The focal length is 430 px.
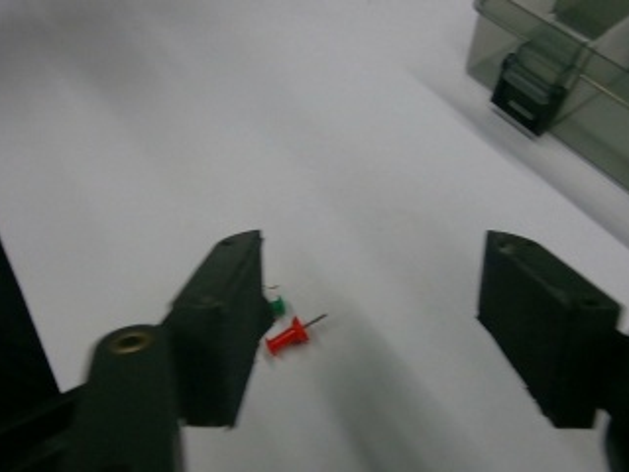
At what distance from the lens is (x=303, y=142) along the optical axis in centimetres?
18.5

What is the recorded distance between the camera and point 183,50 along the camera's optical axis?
0.223 m

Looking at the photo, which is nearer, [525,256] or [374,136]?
[525,256]

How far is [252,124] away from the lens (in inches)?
7.60

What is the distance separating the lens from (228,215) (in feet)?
0.561

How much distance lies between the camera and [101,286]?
0.161 meters

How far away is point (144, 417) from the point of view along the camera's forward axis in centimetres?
5.3

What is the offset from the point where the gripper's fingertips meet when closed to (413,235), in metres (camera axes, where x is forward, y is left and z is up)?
(0.047, -0.023, 0.007)

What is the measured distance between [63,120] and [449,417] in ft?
0.680

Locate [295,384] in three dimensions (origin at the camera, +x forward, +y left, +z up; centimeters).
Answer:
(13.7, 0.6, -4.8)

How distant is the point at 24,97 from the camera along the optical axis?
8.48 inches

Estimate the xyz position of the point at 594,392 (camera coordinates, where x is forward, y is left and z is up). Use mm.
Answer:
(69, -47, -26)

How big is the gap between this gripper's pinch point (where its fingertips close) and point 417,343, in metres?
0.045

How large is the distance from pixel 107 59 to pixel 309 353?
186mm

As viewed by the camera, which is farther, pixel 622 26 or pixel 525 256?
pixel 622 26

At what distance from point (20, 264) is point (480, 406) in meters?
0.174

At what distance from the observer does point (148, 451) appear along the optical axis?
0.158 ft

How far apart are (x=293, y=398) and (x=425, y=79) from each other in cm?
15.2

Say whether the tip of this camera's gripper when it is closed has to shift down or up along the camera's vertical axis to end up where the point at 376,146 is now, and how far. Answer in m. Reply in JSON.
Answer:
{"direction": "up", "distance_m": 0.045}

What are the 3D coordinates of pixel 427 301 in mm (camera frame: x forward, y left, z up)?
(146, -39, -23)

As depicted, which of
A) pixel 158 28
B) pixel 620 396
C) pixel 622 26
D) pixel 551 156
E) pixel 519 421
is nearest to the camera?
pixel 620 396

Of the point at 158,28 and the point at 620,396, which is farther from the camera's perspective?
the point at 158,28

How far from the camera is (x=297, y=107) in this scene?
19.6 centimetres

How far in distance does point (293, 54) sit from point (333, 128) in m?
0.054

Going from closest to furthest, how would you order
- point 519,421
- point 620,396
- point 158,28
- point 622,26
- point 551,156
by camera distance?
1. point 620,396
2. point 519,421
3. point 622,26
4. point 551,156
5. point 158,28

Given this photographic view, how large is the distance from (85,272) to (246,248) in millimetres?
105

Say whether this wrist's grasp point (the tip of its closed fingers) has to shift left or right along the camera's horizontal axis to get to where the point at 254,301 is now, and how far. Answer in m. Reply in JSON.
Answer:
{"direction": "left", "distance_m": 0.027}
